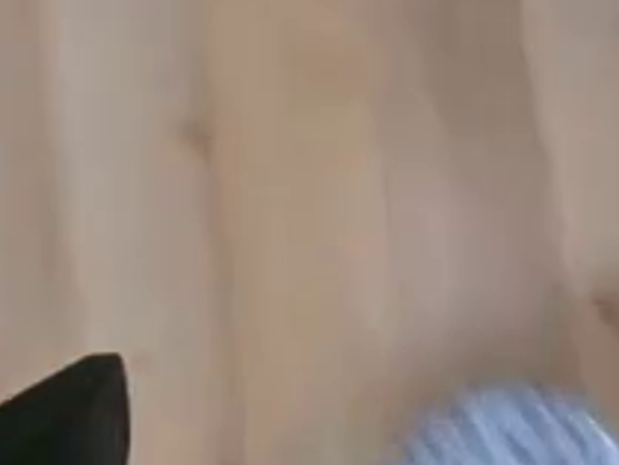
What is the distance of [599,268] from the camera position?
0.245 meters

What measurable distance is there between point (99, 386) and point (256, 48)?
7.45 inches

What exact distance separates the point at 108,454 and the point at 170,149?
18.6 centimetres

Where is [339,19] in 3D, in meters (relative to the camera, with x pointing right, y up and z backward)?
(0.009, 0.059, -0.269)

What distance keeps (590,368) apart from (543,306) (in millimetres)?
20

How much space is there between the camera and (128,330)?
0.279 m

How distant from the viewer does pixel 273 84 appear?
10.74 inches

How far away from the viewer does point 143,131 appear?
0.927 ft

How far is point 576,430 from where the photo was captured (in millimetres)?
207

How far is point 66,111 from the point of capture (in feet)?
0.951

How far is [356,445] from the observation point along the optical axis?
0.849 feet

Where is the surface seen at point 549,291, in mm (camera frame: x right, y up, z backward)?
(63, -15, -248)

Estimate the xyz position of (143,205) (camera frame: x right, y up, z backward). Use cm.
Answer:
(-4.6, 0.7, -28.1)

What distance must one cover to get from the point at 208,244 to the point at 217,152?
0.026 m

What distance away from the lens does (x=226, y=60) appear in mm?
277

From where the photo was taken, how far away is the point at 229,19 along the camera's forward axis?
278 mm

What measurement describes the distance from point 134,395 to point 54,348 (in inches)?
1.11

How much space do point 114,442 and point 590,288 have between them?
0.169 meters
